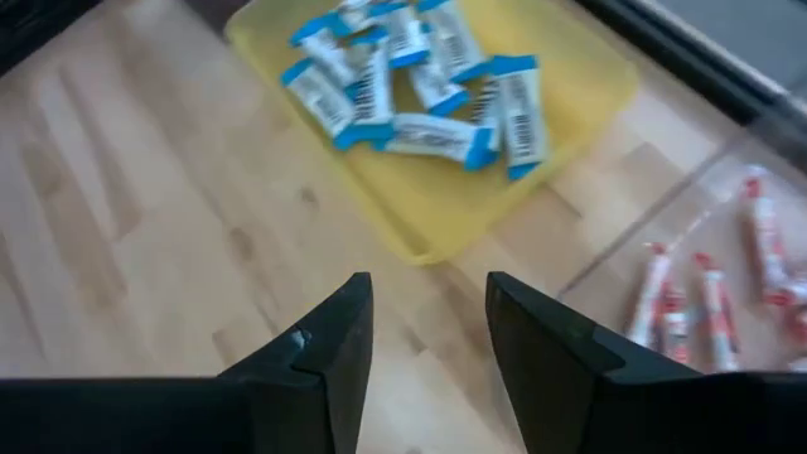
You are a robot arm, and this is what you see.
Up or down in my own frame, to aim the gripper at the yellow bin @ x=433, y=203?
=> Down
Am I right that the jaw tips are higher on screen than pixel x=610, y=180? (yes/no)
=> No
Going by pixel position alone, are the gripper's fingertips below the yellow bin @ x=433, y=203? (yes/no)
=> Yes
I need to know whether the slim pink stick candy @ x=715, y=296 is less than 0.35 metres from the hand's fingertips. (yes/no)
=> Yes
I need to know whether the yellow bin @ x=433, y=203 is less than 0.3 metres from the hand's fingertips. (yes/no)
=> Yes
